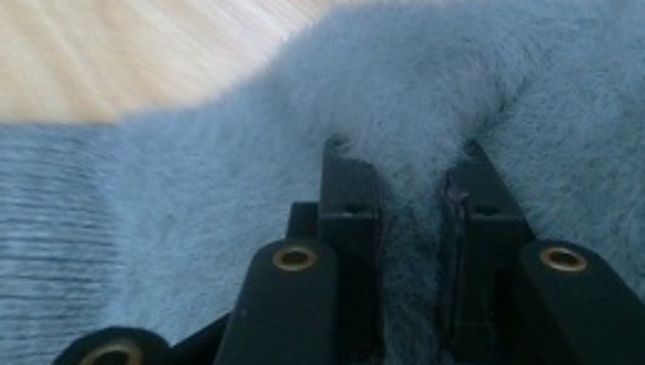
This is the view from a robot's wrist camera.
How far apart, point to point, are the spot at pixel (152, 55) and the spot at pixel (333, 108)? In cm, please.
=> approx. 6.5 cm
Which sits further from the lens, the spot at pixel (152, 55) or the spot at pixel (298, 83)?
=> the spot at pixel (152, 55)
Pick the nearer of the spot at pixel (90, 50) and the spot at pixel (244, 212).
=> the spot at pixel (244, 212)
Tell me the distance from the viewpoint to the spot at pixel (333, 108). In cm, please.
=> approx. 12.5 cm
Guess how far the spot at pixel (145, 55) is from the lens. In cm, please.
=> approx. 15.8 cm
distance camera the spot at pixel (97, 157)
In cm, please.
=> approx. 14.1 cm
